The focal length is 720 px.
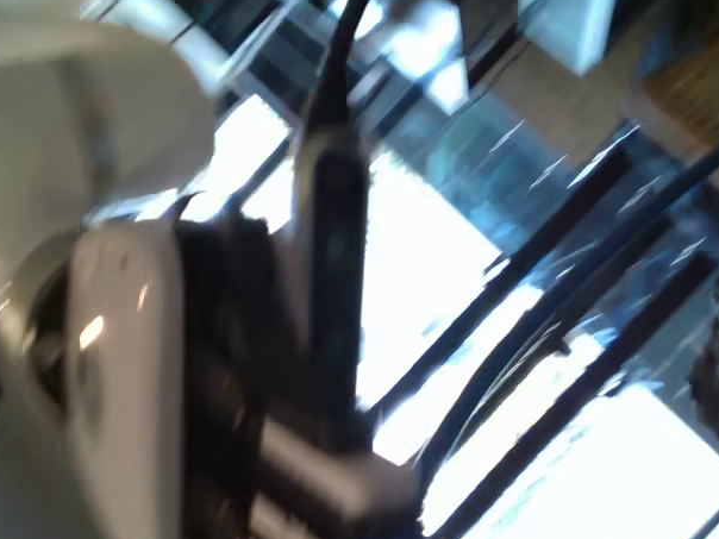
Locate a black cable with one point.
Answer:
[332,85]

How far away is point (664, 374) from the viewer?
2.872 meters

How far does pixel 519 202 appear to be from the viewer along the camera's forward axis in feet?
8.764

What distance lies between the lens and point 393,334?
270.5 centimetres

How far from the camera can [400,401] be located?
2.482 metres

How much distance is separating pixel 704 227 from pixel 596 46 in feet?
1.801

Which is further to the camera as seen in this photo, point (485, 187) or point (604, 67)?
point (485, 187)

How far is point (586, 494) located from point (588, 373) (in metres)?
0.583

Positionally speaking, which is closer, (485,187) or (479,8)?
(479,8)

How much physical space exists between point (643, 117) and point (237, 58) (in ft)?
4.497

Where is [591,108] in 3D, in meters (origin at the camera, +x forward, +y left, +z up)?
(2.284, -0.725, 0.503)

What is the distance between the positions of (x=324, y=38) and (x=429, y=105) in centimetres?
56.9

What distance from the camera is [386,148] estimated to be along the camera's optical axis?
267.1 centimetres

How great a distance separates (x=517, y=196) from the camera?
267.1cm

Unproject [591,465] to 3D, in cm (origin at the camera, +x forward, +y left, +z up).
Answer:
(269.2, -85.7, -72.7)

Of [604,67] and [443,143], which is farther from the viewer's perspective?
[443,143]

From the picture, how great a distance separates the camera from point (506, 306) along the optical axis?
2.461 m

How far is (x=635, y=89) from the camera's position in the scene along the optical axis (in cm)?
139.4
